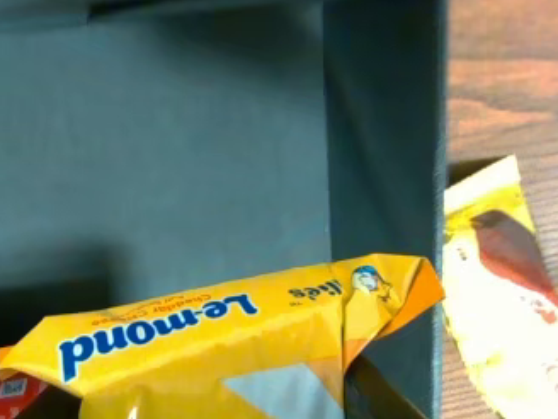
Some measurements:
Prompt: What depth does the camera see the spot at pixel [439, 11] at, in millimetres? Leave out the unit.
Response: 118

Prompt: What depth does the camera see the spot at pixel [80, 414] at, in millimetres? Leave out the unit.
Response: 71

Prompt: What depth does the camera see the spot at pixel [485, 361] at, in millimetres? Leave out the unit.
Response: 225

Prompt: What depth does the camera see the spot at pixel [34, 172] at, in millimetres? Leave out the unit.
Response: 179

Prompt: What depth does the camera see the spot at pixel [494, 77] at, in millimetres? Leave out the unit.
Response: 220

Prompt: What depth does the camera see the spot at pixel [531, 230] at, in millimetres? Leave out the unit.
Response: 223

